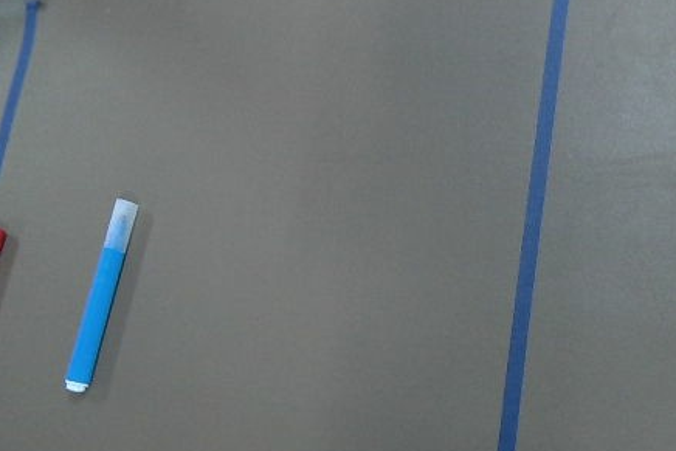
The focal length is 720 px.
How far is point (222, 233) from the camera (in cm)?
50.3
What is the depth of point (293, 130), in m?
0.51
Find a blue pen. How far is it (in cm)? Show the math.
Location: (124, 214)
Opposite edges: (75, 391), (126, 201)
Size in the image = sqrt((126 - 75)^2 + (391 - 201)^2) = 197 px
True size: about 13.9 cm
Distance = focal length * true size / size in the image = 720 * 13.9 / 197 = 50.8 cm
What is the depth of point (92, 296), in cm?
50.2
